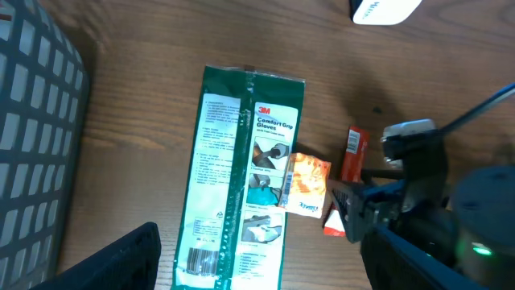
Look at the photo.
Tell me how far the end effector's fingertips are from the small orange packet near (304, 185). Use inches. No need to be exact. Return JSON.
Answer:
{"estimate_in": 10}
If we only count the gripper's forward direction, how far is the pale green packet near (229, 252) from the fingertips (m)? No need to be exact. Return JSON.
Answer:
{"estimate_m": 0.16}
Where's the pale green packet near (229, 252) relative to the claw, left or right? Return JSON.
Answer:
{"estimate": "left"}
